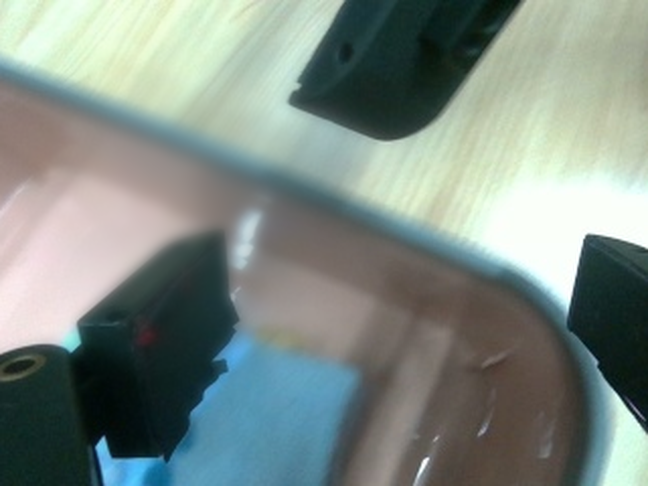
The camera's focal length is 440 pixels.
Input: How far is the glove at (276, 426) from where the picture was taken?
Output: ~0.190 m.
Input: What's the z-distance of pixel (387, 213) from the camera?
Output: ~0.215 m.
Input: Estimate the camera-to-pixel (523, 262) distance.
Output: ~0.202 m.
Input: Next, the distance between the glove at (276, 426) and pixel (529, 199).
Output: ~0.159 m.
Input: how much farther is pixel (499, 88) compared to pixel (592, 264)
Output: ~0.142 m.
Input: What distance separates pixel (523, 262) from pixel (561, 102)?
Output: ~0.092 m.
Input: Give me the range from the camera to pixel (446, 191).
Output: ~0.216 m.
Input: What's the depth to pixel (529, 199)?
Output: ~0.210 m.
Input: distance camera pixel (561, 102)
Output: ~0.222 m.
